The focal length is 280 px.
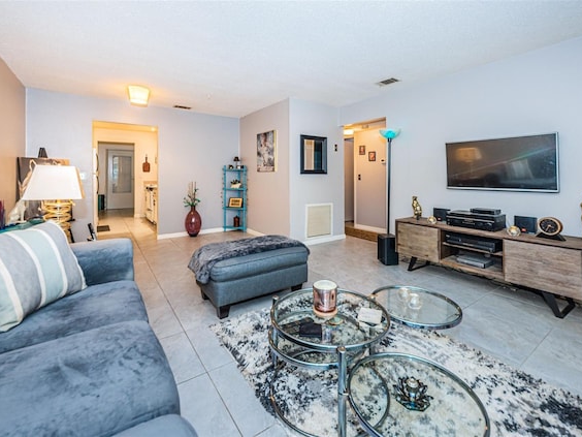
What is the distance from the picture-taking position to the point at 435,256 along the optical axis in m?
3.23

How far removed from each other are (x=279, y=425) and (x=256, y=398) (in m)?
0.20

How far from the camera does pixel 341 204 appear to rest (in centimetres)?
537

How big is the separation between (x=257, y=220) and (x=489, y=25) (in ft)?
14.6

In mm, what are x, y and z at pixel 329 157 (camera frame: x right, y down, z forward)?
(711, -1111, 5175)

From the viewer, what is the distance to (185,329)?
218 centimetres

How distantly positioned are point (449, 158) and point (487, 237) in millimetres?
1161

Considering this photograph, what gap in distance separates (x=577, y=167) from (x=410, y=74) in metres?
2.03

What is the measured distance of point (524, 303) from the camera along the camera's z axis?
2.57m

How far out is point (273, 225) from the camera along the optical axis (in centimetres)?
523

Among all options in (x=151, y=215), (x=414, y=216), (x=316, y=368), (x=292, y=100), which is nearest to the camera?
(x=316, y=368)

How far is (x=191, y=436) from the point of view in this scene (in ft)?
2.51

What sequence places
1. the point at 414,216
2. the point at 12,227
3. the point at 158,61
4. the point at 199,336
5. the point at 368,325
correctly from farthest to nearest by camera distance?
1. the point at 414,216
2. the point at 158,61
3. the point at 12,227
4. the point at 199,336
5. the point at 368,325

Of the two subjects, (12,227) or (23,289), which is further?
(12,227)

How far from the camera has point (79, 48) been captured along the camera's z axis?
2.95 metres

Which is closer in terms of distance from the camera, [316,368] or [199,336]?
[316,368]

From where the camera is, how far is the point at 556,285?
231 cm

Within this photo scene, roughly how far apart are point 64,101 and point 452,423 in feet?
19.7

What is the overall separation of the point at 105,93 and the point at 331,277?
4455mm

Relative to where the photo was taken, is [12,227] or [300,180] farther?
[300,180]

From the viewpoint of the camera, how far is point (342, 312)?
174 cm

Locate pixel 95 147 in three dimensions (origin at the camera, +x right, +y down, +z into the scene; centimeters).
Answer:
(-359, -131, 530)

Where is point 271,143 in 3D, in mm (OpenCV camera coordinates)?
(-335, -1347, 5089)
